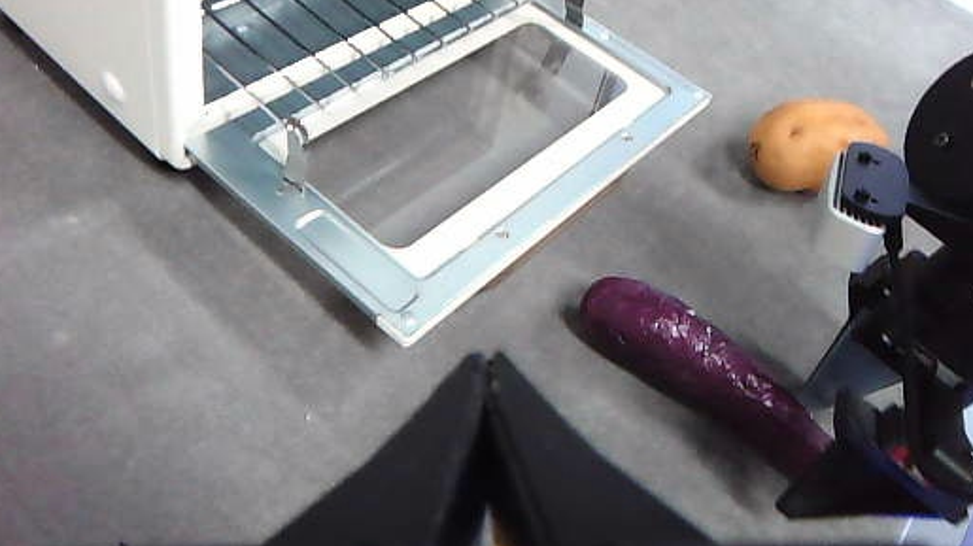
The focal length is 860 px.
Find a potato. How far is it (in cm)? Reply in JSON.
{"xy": [796, 142], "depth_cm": 55.3}
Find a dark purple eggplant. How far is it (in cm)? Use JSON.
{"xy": [641, 325], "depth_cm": 43.9}
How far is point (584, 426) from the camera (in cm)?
43.4
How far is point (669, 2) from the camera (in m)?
0.712
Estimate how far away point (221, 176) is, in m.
0.430
